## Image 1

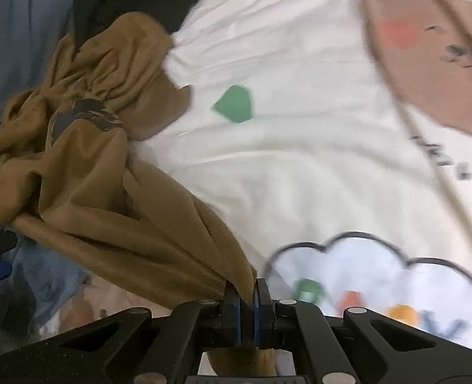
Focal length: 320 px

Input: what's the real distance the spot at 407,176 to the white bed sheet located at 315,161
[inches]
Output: Just about 2.8 in.
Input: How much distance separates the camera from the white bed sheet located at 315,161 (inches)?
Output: It's roughly 9.4 in from the lens.
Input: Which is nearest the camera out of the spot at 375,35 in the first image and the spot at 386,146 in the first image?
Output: The spot at 386,146 in the first image is closer to the camera.
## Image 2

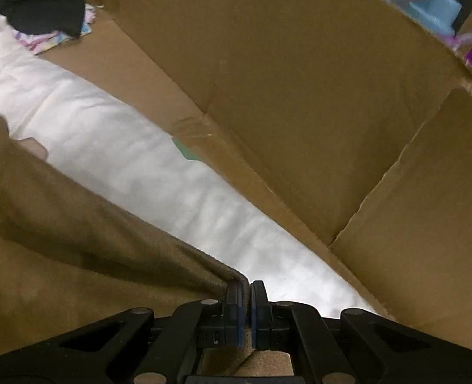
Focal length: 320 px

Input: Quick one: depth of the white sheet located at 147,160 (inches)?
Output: Depth: 11.7 in.
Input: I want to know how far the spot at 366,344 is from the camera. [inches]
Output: 2.6 in, roughly.
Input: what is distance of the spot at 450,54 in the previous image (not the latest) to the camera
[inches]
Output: It's 8.0 in away.
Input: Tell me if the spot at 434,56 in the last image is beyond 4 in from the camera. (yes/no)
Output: Yes
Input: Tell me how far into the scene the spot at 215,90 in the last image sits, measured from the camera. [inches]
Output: That's 13.7 in.
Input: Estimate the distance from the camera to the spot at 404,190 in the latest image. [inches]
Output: It's about 7.7 in away.
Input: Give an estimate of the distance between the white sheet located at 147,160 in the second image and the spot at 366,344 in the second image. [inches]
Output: Estimated: 10.5 in.
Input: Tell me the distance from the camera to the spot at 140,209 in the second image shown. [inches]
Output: About 10.6 in.
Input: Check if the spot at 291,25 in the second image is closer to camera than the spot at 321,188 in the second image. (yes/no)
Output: Yes
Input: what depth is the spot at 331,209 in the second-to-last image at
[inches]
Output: 8.4 in.
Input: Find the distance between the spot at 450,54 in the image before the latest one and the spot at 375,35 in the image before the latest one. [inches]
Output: Approximately 2.8 in.
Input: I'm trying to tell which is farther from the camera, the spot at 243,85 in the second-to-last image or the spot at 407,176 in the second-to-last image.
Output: Probably the spot at 243,85 in the second-to-last image.
